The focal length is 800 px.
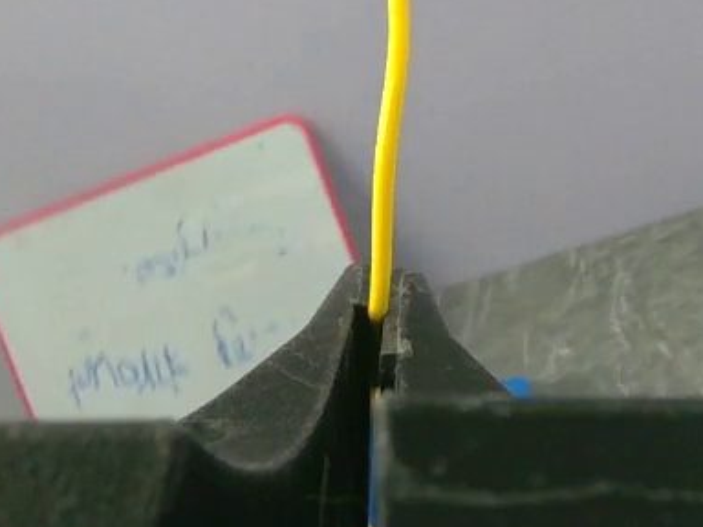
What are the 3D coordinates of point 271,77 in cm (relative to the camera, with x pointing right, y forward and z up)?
(-7.7, 78.1, 18.4)

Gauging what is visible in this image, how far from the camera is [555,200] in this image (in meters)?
0.87

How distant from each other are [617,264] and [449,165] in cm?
21.9

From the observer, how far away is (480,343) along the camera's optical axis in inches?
34.21

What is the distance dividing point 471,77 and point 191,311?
1.258 feet

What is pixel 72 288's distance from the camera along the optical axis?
893 millimetres

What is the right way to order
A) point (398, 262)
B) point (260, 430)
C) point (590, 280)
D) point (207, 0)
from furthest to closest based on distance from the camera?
point (398, 262) → point (590, 280) → point (207, 0) → point (260, 430)

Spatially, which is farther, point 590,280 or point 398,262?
point 398,262

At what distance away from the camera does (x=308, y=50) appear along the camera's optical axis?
759 mm

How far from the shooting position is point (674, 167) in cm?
83.7

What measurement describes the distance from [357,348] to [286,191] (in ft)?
2.37

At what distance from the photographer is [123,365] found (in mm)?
898

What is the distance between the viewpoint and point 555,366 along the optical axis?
80.8cm

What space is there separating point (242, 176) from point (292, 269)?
4.29 inches

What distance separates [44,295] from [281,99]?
0.34m

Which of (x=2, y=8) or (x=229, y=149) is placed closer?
(x=2, y=8)

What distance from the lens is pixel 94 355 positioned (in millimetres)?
904

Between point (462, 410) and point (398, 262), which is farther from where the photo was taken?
point (398, 262)

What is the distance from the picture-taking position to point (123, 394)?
2.969ft

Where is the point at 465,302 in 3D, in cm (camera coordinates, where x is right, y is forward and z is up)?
(13.4, 91.9, -4.4)

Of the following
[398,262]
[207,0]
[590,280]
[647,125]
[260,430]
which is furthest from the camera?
[398,262]

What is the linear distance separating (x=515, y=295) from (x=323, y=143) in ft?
0.91

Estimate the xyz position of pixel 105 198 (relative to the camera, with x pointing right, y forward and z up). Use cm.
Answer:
(-25.9, 86.3, 7.0)
